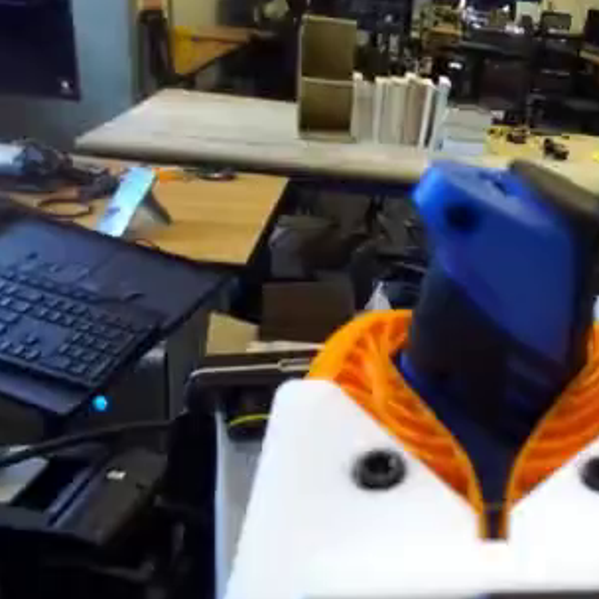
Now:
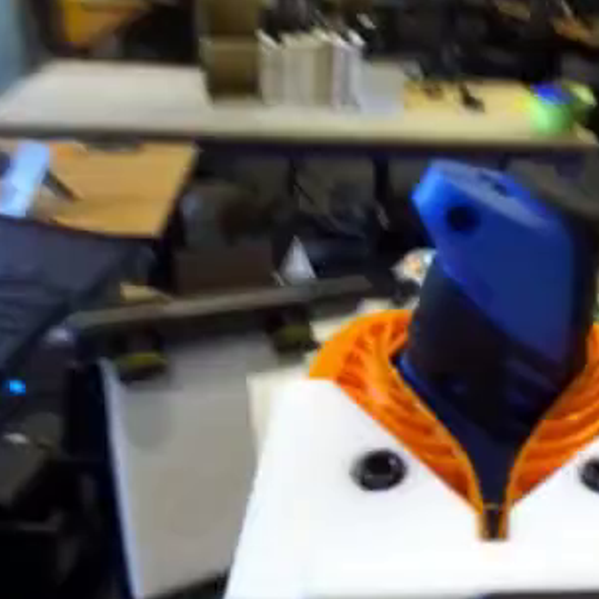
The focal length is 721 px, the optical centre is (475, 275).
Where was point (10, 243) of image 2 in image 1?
[113, 264]
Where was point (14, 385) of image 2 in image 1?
[99, 401]
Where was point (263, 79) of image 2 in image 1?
[353, 116]
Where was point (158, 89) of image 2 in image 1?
[255, 120]
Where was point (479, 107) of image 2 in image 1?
[560, 154]
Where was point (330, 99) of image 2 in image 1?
[415, 139]
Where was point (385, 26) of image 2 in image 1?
[471, 69]
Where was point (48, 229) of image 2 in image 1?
[147, 252]
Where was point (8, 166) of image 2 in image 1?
[114, 187]
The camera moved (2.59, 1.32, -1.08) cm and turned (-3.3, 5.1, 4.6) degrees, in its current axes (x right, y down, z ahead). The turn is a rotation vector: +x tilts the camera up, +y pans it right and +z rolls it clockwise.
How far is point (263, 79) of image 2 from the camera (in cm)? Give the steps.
Same point in image 1: (353, 116)
Lens distortion: small
Without the rotation = (353, 116) rotated by (3.3, -5.1, -4.6) degrees = (269, 82)
Parallax in x = 269 - 263 = 6 px, too small to triangulate
Depth by eye ≈ 205.8 cm
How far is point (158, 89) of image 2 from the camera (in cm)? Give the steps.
Same point in image 1: (255, 120)
Lens distortion: small
Without the rotation = (255, 120) rotated by (3.3, -5.1, -4.6) degrees = (165, 92)
Parallax in x = 165 - 158 = 7 px, too small to triangulate
Depth by eye ≈ 201.9 cm
